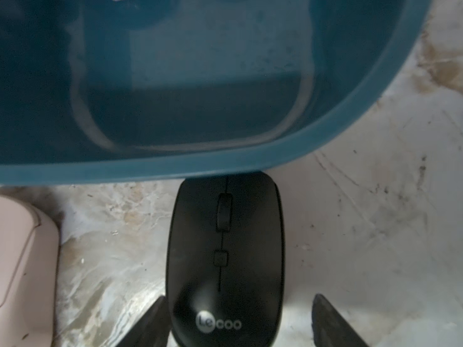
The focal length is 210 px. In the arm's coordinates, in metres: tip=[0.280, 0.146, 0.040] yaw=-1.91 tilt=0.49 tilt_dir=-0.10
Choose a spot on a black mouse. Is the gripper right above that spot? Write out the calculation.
Black mouse: at (224, 261)
Where the gripper would land: (242, 308)
Gap right in the image ≈ -0.008 m
Gap up in the image ≈ 0.020 m
Image right, in the arm's axes = (cos(yaw), sin(yaw)) = (cos(-1.91), sin(-1.91)) = (-0.333, -0.943)
Image up, in the arm's axes = (-sin(yaw), cos(yaw)) = (0.943, -0.333)
Move = gap right × image right + gap up × image up = -0.008 × (-0.333, -0.943) + 0.020 × (0.943, -0.333) = (0.022, 0.001) m
Target = tip + move = (0.280, 0.146) + (0.022, 0.001) = (0.302, 0.147) m
Length of the move = √(0.022² + 0.001²) = 0.022 m
Lined up (within 0.02 m)? 0.022 ≥ 0.02, so no
